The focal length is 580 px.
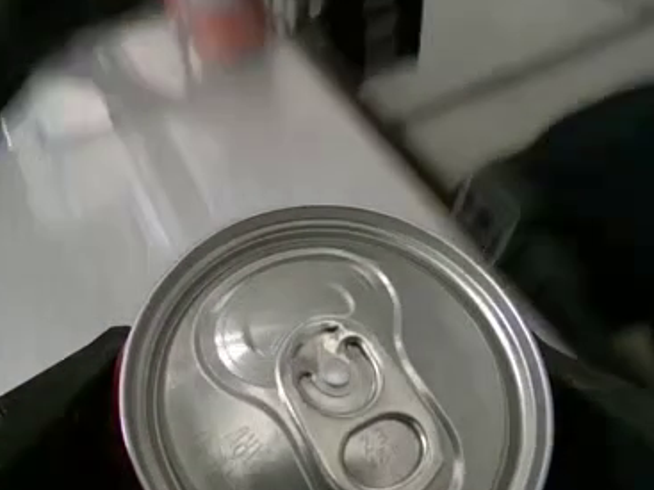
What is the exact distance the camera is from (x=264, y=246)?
0.313 feet

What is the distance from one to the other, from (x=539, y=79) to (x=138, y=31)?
141.3 centimetres

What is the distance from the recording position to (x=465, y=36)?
6.249 feet

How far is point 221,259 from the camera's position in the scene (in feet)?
0.305

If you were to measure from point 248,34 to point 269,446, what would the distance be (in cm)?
49.1

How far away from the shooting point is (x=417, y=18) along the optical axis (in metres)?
0.671

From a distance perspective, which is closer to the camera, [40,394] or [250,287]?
[40,394]

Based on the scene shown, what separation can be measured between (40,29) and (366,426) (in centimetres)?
15.3

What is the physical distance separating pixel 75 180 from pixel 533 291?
365mm

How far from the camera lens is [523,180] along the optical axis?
36.1 cm

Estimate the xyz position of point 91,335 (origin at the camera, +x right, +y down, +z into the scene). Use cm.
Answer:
(-15.8, 6.1, 37.3)

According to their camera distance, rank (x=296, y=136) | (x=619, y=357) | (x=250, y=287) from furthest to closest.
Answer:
(x=296, y=136) → (x=619, y=357) → (x=250, y=287)

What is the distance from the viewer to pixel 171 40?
23.56 inches

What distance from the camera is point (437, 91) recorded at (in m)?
1.746

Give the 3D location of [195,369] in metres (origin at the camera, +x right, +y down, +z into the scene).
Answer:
(-0.019, 0.018, 0.083)

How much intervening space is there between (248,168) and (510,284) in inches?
8.74

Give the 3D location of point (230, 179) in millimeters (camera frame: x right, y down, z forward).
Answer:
(-78, -53, 462)

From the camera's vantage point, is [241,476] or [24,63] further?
[24,63]

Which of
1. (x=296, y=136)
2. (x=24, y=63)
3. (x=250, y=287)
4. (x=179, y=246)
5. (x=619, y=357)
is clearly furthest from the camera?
(x=296, y=136)

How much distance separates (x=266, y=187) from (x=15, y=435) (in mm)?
396

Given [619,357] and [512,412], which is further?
[619,357]

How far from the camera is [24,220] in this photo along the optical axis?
447 millimetres

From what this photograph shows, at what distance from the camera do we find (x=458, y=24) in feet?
6.396
